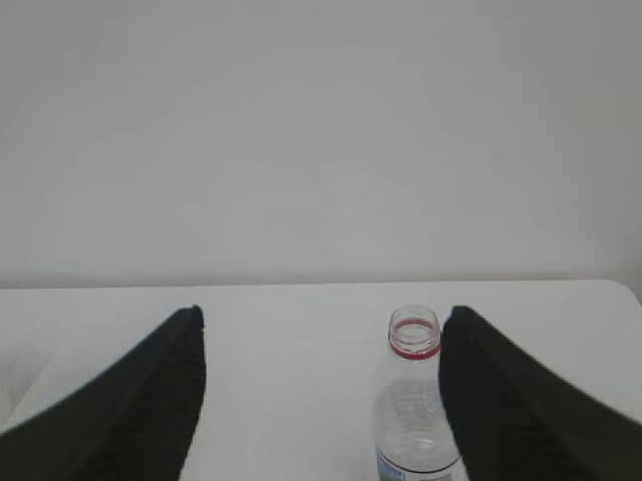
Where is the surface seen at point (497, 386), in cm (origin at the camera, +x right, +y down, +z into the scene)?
(3.1, 2.9, 8.9)

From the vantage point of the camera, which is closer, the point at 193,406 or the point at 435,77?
the point at 193,406

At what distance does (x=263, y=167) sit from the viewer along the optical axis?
1.994ft

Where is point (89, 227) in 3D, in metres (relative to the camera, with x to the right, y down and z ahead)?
(-0.326, 0.008, 0.692)

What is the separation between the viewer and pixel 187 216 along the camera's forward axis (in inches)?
26.08

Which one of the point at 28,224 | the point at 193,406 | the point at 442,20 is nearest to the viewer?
the point at 193,406

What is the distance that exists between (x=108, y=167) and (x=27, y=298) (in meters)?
0.268

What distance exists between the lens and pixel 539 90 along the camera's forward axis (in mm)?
520

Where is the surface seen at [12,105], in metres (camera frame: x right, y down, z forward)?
(-0.378, -0.142, 0.603)

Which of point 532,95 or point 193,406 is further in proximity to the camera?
point 532,95

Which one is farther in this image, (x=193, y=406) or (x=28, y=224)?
(x=28, y=224)

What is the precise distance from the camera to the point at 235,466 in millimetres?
463

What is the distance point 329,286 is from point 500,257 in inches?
8.89

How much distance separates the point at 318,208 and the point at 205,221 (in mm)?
157

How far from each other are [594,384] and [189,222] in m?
0.508

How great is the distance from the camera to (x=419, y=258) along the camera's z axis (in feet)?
2.140

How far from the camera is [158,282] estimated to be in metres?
0.733

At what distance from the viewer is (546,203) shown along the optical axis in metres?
0.589

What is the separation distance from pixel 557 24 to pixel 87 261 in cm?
67.0

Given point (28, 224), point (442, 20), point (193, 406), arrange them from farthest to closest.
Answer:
point (28, 224) > point (442, 20) > point (193, 406)

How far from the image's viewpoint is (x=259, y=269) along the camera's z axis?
0.697 metres

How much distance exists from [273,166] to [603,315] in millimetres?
421

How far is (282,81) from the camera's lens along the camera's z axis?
0.546 meters
